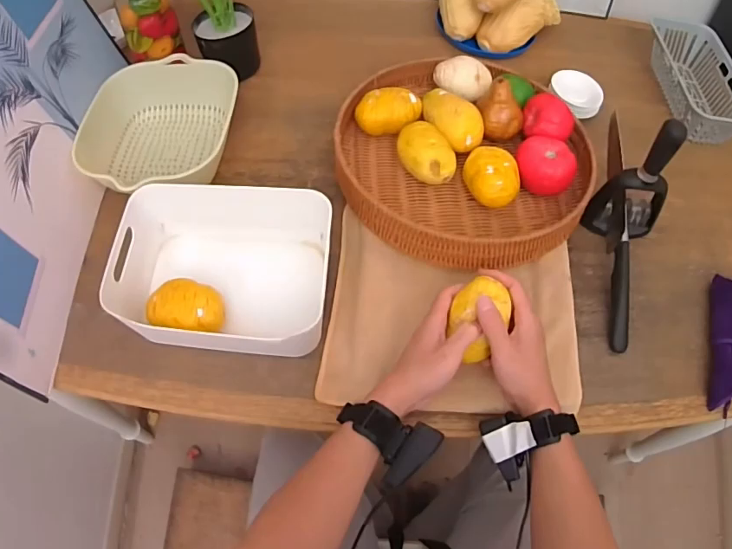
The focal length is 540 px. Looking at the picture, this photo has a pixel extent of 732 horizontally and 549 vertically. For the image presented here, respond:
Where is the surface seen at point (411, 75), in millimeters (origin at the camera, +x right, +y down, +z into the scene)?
(70, -295, 755)

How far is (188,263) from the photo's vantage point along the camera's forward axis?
0.615 meters

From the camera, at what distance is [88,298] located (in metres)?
0.608

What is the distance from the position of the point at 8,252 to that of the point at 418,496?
979 millimetres

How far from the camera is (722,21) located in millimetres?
880

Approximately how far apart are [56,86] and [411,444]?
2.018 ft

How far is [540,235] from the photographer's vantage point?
61.3 cm

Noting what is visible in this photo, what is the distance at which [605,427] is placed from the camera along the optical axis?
56.5 centimetres

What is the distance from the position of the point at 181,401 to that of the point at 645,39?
3.208 feet

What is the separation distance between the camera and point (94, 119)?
65.7 centimetres

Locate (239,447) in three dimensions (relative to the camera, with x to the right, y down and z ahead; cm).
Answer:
(-31.5, 44.5, 128.0)

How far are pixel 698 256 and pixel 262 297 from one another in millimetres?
598

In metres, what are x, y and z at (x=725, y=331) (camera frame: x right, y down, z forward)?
(0.463, 0.089, 0.574)

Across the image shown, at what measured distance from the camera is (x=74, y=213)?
0.629 meters

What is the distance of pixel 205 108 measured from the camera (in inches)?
26.35

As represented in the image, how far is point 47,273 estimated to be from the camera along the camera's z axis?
1.875 feet
